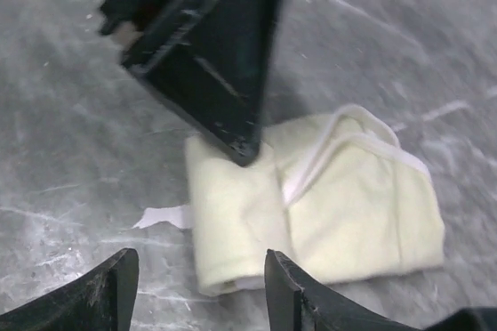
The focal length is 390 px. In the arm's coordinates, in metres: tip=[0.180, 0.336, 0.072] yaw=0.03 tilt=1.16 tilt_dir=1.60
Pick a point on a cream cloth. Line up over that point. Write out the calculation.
Cream cloth: at (349, 218)
Going straight down, the gripper lands at: (206, 272)
Offset right in the picture ≈ 0.075 m
Offset up in the picture ≈ 0.030 m
Picture right, in the arm's axes = (cos(yaw), sin(yaw)) = (cos(0.03), sin(0.03)) = (1.000, 0.030)
Picture up, in the arm's axes = (-sin(yaw), cos(yaw)) = (-0.030, 1.000)
Move = offset right × picture right + offset up × picture up = 0.075 × (1.000, 0.030) + 0.030 × (-0.030, 1.000) = (0.074, 0.032) m
Target = tip + move = (0.180, 0.336) + (0.074, 0.032) = (0.254, 0.368) m
Length of the move = √(0.074² + 0.032²) = 0.081 m
Lined up already (within 0.02 m)? 0.081 ≥ 0.02, so no
